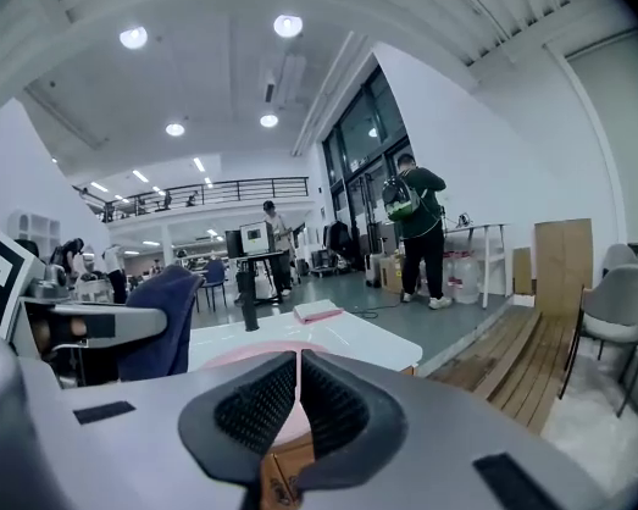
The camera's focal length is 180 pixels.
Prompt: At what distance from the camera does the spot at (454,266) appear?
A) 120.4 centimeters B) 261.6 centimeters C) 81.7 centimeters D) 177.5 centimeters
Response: D

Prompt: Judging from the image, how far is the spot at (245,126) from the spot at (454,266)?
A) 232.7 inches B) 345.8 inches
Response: A

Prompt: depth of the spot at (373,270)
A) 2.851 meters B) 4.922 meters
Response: A

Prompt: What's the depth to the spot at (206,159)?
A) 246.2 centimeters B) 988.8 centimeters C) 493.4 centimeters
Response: C

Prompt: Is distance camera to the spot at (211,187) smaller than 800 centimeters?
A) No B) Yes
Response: B

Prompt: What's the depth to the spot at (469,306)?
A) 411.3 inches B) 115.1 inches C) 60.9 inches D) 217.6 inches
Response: C

